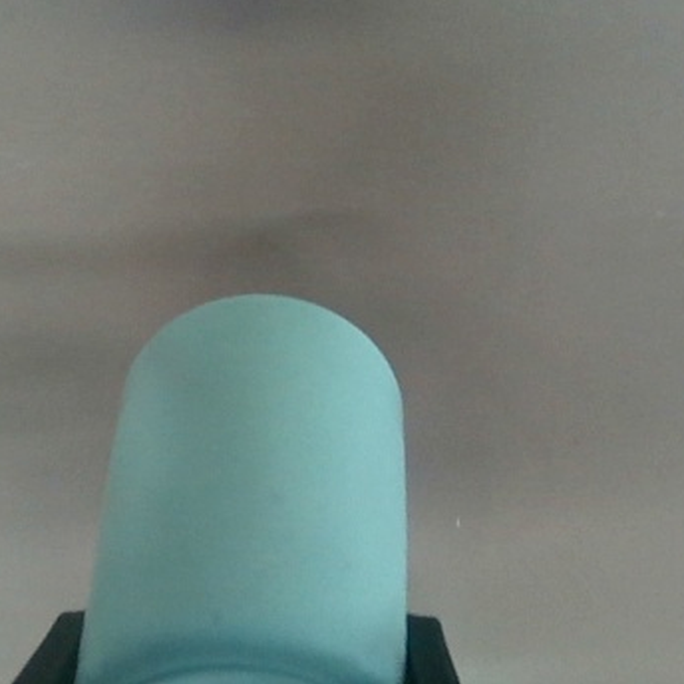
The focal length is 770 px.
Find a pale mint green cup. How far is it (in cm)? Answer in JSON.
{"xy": [245, 647], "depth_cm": 11.5}
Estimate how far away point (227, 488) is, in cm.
13.5
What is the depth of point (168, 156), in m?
0.233
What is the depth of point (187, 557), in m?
0.125
